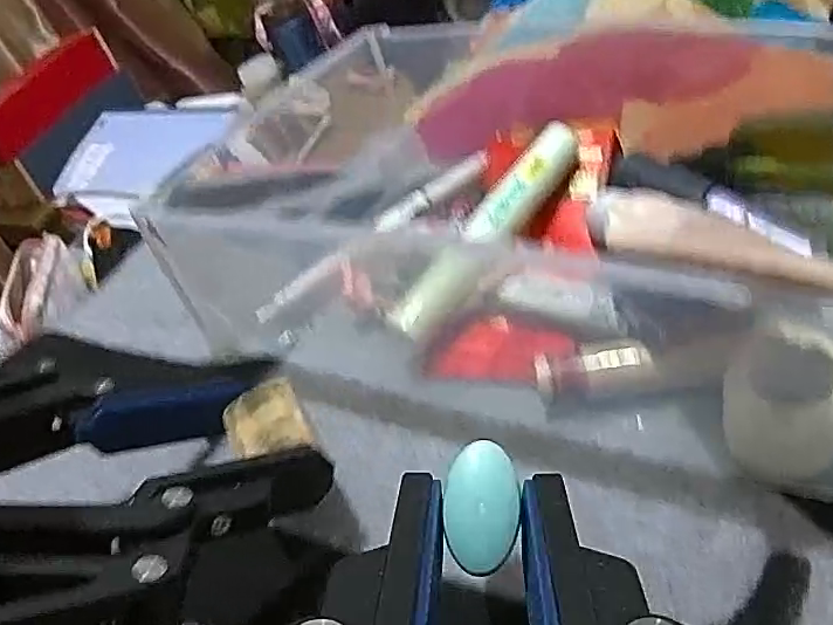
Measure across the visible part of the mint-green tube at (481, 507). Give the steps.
Real size ≈ 2.4 cm
Edge pixels: (481, 440), (481, 577)
Size in pixels = 577 − 440 = 137 px
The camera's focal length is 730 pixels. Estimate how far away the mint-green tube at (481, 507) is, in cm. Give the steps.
Depth = focal length × real size ÷ size in pixels = 730 × 2.4 ÷ 137 = 12.8 cm
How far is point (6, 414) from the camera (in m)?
0.173
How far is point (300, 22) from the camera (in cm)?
112.5
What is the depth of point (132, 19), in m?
1.651
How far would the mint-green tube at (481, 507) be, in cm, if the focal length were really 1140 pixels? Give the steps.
Depth = focal length × real size ÷ size in pixels = 1140 × 2.4 ÷ 137 = 20.0 cm
